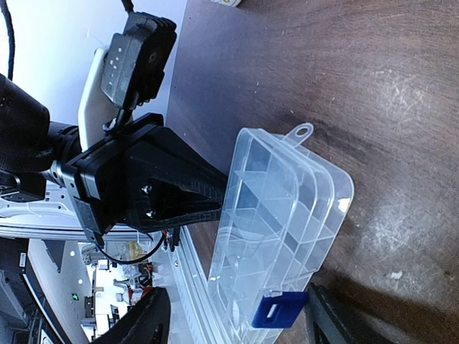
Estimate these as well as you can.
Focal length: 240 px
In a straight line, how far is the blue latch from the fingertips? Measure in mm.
It measures 18 mm.
